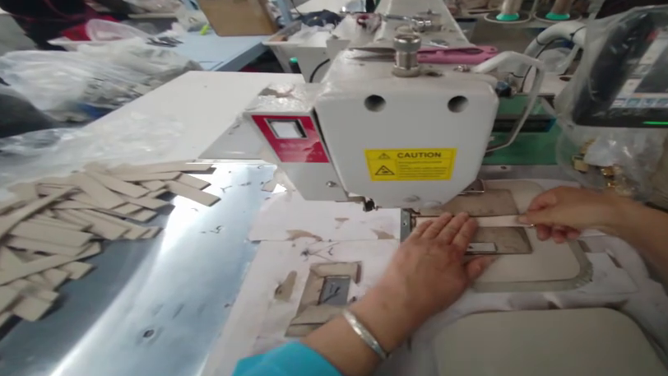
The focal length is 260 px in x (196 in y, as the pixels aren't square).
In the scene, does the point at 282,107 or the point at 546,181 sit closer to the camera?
the point at 282,107

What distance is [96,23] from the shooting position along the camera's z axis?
5.877 feet

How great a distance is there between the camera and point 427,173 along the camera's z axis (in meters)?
0.186

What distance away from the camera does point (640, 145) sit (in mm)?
270

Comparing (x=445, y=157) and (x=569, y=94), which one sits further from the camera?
(x=569, y=94)

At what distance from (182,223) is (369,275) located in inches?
11.14

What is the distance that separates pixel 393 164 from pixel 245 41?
5.649 ft

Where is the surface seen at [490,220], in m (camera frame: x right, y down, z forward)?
(0.208, 0.061, 0.313)

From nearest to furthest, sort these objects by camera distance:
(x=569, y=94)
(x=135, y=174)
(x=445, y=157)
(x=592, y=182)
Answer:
(x=445, y=157)
(x=569, y=94)
(x=592, y=182)
(x=135, y=174)

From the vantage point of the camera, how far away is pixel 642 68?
0.556ft

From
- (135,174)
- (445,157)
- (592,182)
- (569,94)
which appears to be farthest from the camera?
(135,174)

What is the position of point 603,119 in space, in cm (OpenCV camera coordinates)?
(28.6, -9.8, 21.0)

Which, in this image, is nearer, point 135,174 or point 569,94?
point 569,94

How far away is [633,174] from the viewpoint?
25.8 centimetres

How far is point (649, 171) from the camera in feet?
0.874

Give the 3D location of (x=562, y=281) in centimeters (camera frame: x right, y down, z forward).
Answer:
(25.2, 14.3, 24.1)

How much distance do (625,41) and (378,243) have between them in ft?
1.209

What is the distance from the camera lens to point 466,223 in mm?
308

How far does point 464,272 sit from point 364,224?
153 millimetres

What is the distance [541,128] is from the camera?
410mm

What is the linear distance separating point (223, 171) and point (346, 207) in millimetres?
247

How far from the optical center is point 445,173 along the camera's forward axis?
0.182 metres

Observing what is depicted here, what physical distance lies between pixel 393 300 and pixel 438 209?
171 millimetres
